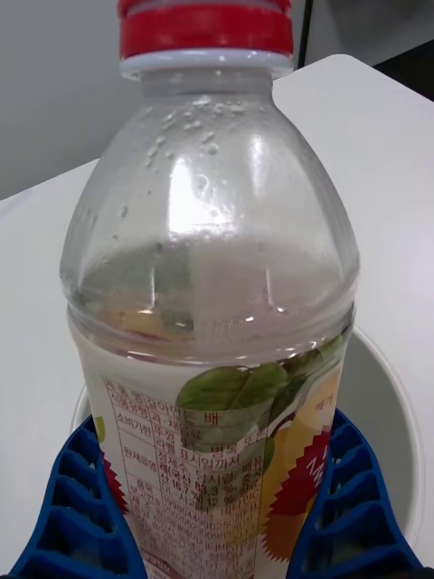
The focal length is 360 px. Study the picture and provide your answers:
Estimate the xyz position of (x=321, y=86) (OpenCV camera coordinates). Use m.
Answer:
(0.245, -0.467, 0.798)

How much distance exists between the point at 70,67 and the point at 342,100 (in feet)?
2.442

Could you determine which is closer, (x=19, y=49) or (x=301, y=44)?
(x=19, y=49)

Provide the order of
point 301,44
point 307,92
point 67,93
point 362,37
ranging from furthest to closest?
point 362,37, point 301,44, point 67,93, point 307,92

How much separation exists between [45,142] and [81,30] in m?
0.326

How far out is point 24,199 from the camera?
0.674 m

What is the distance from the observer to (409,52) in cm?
215.8

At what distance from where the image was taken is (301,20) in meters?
1.541

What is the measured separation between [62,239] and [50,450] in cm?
34.8

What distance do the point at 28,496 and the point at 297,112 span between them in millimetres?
805

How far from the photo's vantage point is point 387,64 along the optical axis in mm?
2132

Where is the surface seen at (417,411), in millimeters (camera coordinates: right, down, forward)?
(244, 142, 421)

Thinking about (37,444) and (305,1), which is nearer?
(37,444)

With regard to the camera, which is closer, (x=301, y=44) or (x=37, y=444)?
(x=37, y=444)

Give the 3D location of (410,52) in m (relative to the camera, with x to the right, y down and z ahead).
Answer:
(1.217, -1.475, 2.164)

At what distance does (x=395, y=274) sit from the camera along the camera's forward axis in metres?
0.521

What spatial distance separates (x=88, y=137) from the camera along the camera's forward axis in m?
1.149

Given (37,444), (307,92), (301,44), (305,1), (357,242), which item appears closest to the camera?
(37,444)

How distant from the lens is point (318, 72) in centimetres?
82.9

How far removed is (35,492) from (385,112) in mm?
887

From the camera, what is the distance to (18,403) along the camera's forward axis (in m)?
0.457

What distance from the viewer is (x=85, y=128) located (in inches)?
44.18

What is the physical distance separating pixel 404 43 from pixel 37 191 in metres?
2.354
